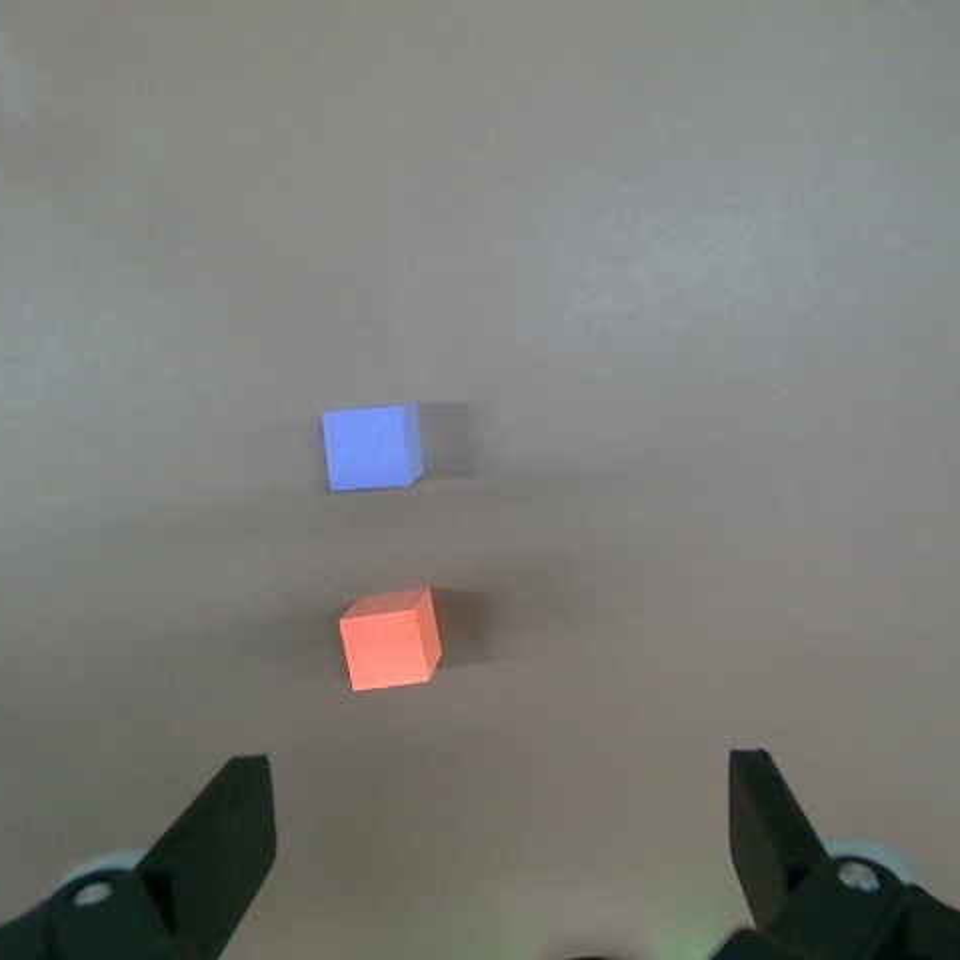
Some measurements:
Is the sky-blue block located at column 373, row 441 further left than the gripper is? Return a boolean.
True

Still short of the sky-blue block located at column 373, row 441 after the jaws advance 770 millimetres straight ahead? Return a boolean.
False

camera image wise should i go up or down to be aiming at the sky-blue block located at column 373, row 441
up

